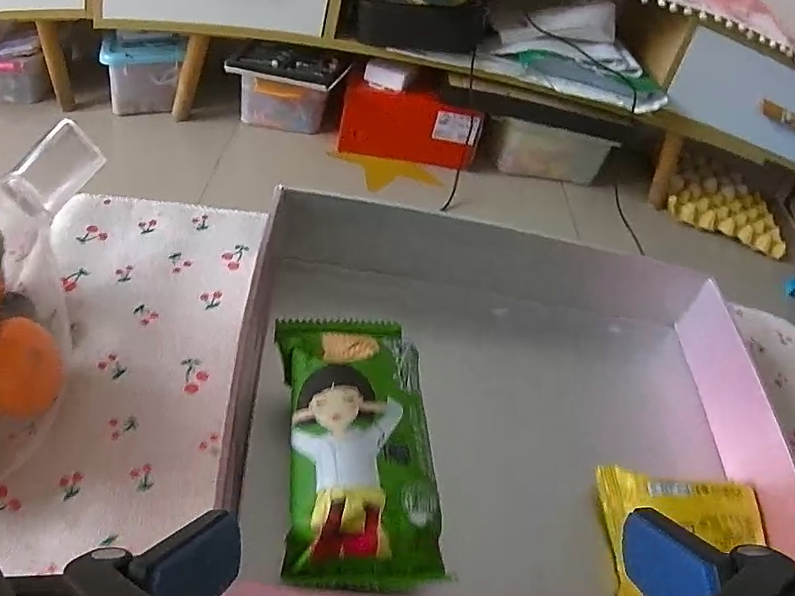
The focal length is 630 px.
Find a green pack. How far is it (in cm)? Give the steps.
Position in the image: (362, 479)
Edges: (291, 457), (430, 453)
Size in the image = √((430 − 291)² + (457 − 453)²) = 139 px
Actual size ≈ 4.7 cm
Depth = focal length × actual size ÷ size in the image = 630 × 4.7 ÷ 139 = 21.3 cm
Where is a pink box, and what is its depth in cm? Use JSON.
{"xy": [560, 357], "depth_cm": 32.8}
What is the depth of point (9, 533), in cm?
19.3
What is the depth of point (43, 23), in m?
0.768
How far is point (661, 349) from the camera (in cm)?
35.6
